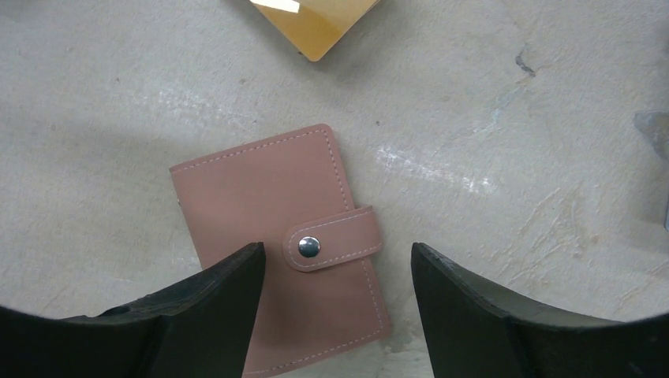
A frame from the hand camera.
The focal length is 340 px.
The estimated depth of pixel column 51, row 199 from the camera is 170 mm.
Pixel column 384, row 198 has a depth from the camera of 170 mm.
Pixel column 262, row 57 appears at a camera distance of 165 mm.
The distance between the lens and pixel column 278, row 324 is 158 mm.
Pixel column 415, row 73 appears at a camera distance of 165 mm.
In the real scene, pixel column 640, row 310 and pixel column 415, row 73 are separated by 168 mm, point to point.
Pixel column 545, row 190 appears at a camera distance of 170 mm.
